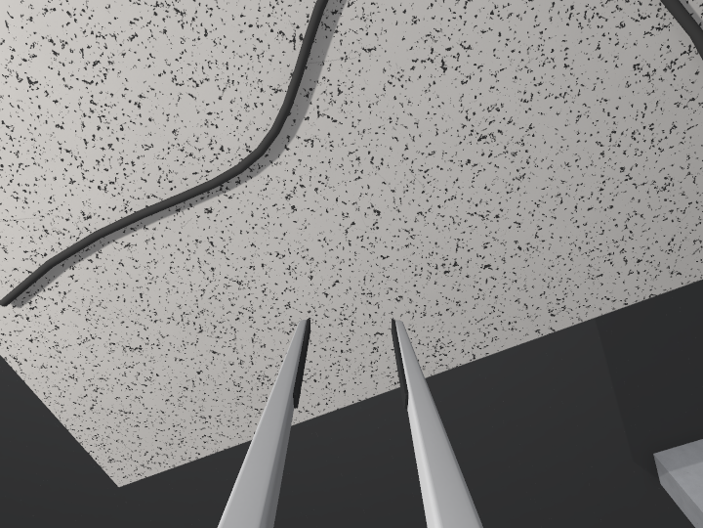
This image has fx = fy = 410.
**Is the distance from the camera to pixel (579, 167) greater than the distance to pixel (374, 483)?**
No

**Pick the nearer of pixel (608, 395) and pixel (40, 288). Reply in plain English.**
Pixel (608, 395) and pixel (40, 288) differ in depth, and the closer of them is pixel (40, 288).

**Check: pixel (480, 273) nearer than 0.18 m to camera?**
No

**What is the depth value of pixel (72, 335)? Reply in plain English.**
The camera is separated from pixel (72, 335) by 0.284 m.

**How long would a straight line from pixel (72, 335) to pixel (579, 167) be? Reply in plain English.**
Pixel (72, 335) and pixel (579, 167) sit about 0.345 m from each other.

